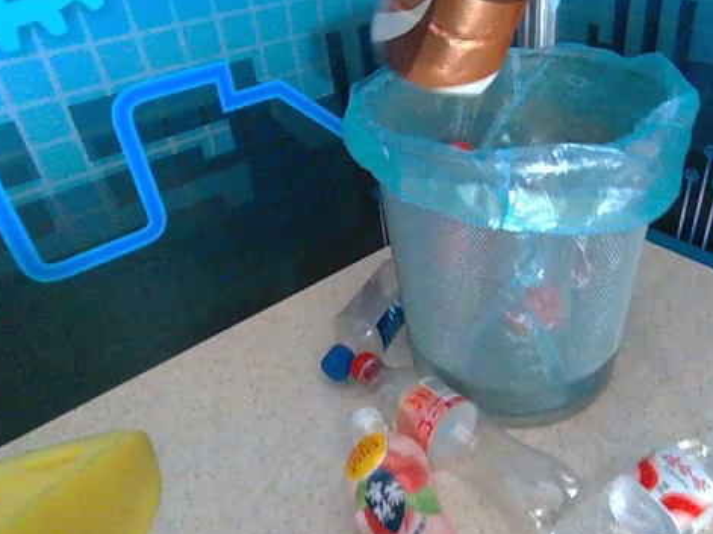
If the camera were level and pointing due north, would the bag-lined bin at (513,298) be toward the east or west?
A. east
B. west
A
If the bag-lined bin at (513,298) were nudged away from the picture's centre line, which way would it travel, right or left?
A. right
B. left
A
